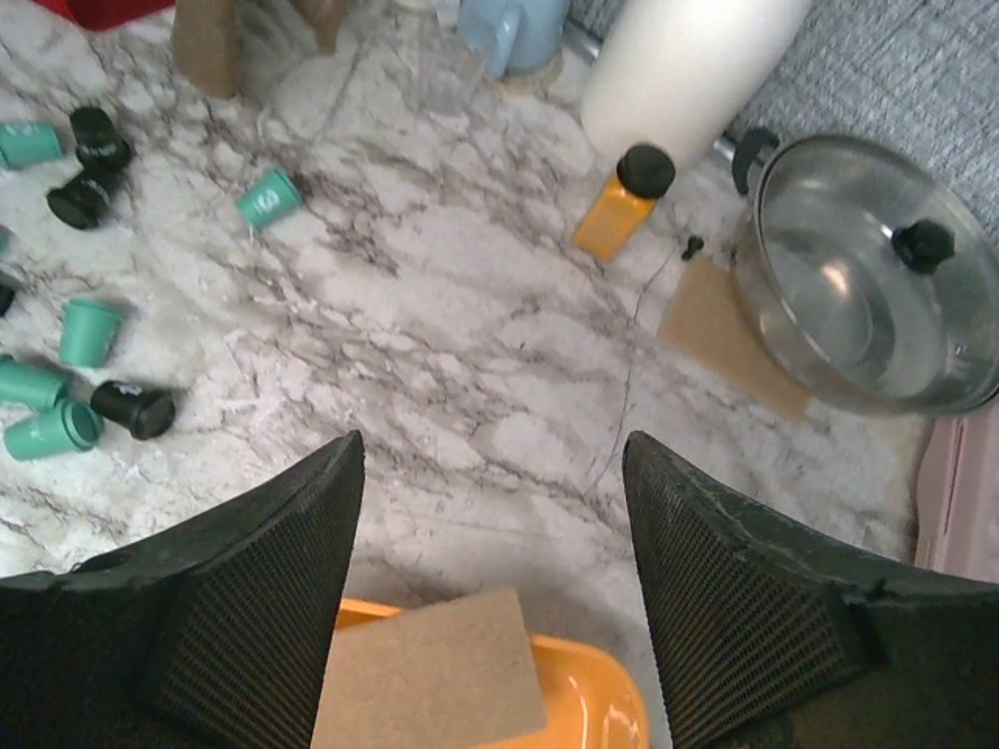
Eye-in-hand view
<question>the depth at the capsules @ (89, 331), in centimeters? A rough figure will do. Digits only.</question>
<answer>40</answer>
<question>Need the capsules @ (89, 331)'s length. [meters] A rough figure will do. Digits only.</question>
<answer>0.05</answer>
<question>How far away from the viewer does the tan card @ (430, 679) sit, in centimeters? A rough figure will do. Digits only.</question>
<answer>36</answer>
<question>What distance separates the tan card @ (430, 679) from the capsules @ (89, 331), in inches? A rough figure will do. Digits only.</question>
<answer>12</answer>
